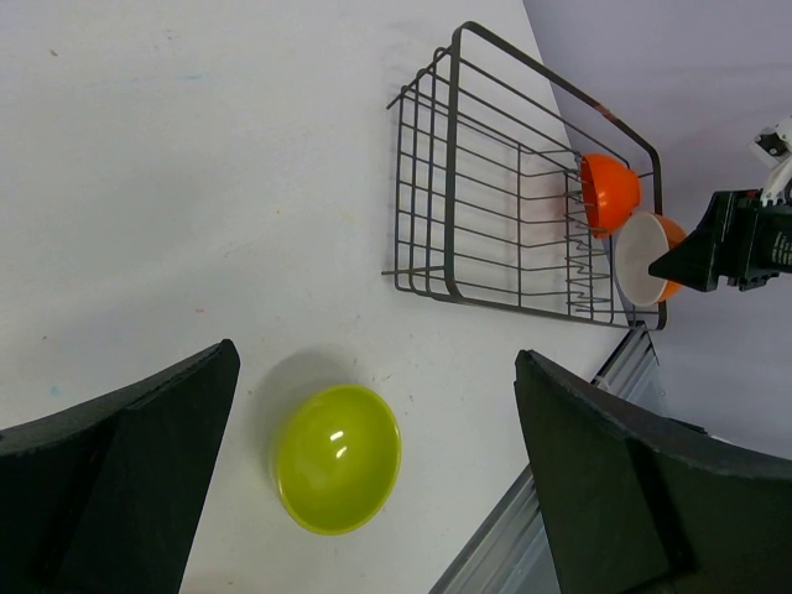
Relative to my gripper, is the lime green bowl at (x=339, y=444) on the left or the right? left
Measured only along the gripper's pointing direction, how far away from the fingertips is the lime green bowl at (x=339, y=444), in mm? 85
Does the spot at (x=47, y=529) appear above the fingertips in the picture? no
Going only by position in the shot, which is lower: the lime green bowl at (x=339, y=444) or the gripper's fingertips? the lime green bowl at (x=339, y=444)
